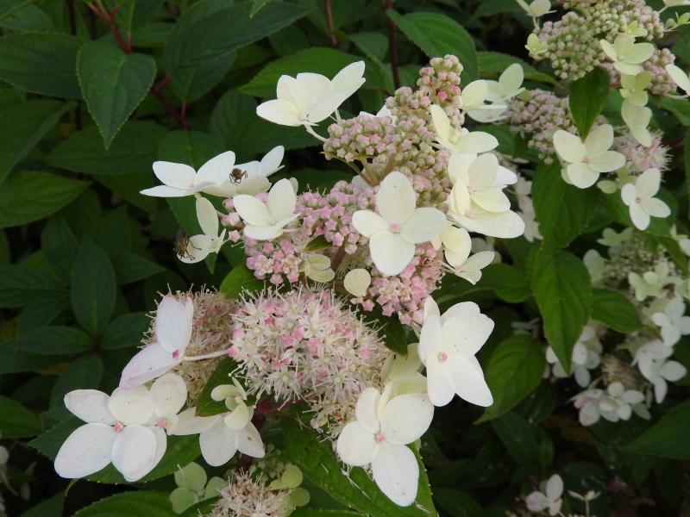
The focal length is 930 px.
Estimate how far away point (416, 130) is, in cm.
27.3
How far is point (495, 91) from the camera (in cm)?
37.5
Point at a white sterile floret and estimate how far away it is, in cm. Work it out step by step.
Position in the image: (121, 428)
Opposite edges: (55, 464), (186, 392)
Span in the image = sqrt((186 - 55)^2 + (464 - 392)^2) = 149 px
True span: about 4.4 cm
Distance = focal length * true span / span in the image = 930 * 4.4 / 149 = 27.5 cm
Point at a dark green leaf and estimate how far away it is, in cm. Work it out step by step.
Position in the image: (113, 84)
Opposite edges: (109, 146), (112, 46)
Span in the image = sqrt((112 - 109)^2 + (146 - 46)^2) = 100 px
True span: about 4.1 cm
Distance = focal length * true span / span in the image = 930 * 4.1 / 100 = 38.1 cm
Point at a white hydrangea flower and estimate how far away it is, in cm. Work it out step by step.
Position in the image: (387, 440)
Opposite edges: (385, 396), (391, 500)
Span in the image = sqrt((391 - 385)^2 + (500 - 396)^2) = 104 px
True span: about 2.9 cm
Distance = focal length * true span / span in the image = 930 * 2.9 / 104 = 25.9 cm
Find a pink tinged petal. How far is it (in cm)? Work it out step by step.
Position in the image: (396, 473)
Opposite edges: (385, 442), (407, 505)
Span in the image = sqrt((407 - 385)^2 + (505 - 442)^2) = 67 px
True span: about 1.9 cm
Distance = focal length * true span / span in the image = 930 * 1.9 / 67 = 26.4 cm
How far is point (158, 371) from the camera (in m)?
0.263
